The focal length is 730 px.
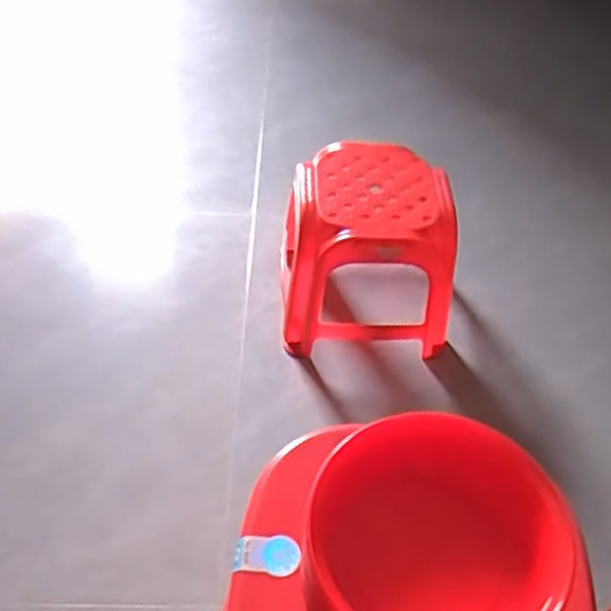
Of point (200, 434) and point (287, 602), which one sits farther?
point (200, 434)

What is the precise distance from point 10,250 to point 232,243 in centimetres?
41.9

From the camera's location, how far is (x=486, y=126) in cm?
191.2

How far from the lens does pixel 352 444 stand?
511 mm

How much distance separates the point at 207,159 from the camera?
65.24 inches

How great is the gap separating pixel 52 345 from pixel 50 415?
5.85 inches

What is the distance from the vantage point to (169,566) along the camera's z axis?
40.30 inches

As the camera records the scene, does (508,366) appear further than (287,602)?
Yes

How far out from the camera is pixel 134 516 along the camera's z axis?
3.510ft

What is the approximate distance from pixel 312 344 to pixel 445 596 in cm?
79.1

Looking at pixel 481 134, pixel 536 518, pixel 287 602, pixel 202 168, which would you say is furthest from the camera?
pixel 481 134

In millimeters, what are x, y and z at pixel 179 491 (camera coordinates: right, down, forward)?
(-187, 277, 1097)

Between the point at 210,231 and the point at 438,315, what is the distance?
0.518 m

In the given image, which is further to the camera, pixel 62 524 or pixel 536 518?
pixel 62 524

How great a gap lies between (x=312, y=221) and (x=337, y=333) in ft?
0.680

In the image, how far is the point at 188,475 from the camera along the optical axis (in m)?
1.117

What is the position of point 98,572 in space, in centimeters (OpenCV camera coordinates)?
(-28.4, 36.7, 101.6)

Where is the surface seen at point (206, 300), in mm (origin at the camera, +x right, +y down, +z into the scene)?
(-185, -8, 1385)

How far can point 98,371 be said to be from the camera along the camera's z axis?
1.245 metres

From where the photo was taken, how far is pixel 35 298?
1.349 m

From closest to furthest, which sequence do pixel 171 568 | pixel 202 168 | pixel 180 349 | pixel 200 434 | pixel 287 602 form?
pixel 287 602 → pixel 171 568 → pixel 200 434 → pixel 180 349 → pixel 202 168

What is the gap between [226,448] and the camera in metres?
1.150

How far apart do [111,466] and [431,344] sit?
0.565 m
